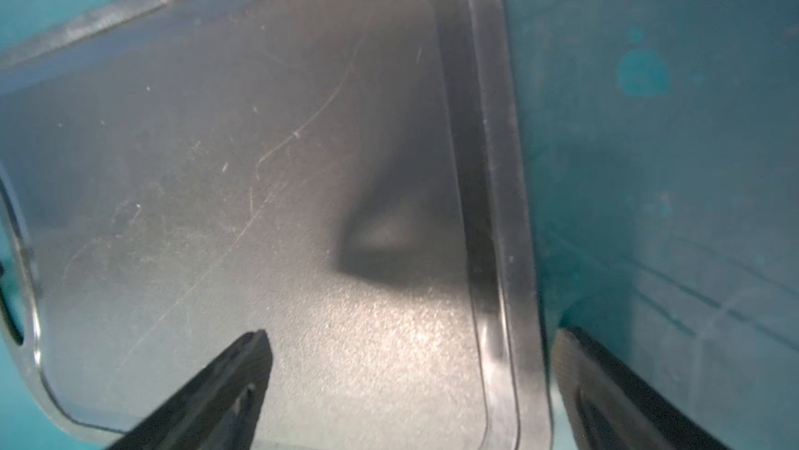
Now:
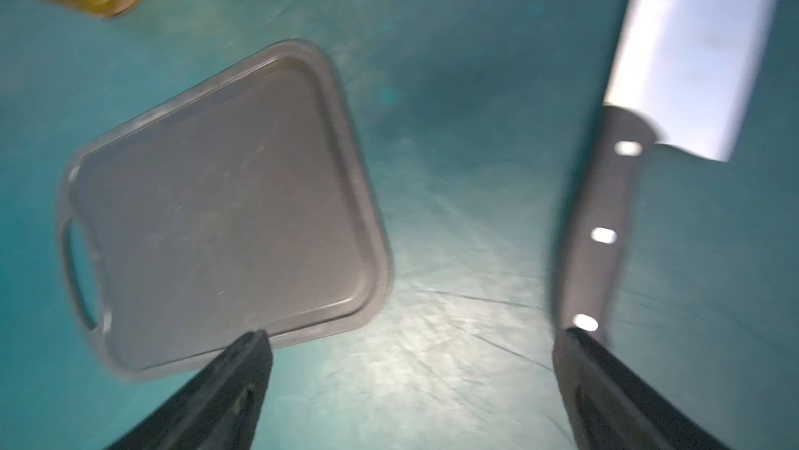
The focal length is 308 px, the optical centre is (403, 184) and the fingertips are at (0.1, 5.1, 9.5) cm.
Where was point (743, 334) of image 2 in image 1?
out of view
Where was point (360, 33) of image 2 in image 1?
out of view
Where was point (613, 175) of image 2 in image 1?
out of view
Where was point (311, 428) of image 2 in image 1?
out of view
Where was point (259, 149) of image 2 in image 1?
[292, 134]
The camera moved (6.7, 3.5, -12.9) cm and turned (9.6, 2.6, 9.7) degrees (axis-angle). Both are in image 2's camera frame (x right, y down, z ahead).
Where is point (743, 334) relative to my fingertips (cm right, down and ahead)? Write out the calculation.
Match in image 1: out of view, so can't triangulate
Estimated depth: about 17.2 cm
Right of the camera: about 19.1 cm
Down from the camera: about 7.9 cm
From the fingertips = (right, down, depth) - fingertips = (19.1, 7.9, 17.2) - (0.1, 5.1, 9.5) = (19.0, 2.8, 7.7) cm
Is that point where the fingertips would close? no
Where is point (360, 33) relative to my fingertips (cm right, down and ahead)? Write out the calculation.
Match in image 1: out of view, so can't triangulate
Estimated depth: about 22.5 cm
Right of the camera: about -3.1 cm
Down from the camera: about -10.2 cm
From the fingertips = (right, down, depth) - fingertips = (-3.1, -10.2, 22.5) - (0.1, 5.1, 9.5) = (-3.2, -15.3, 13.0) cm
Is that point where the fingertips would close? no
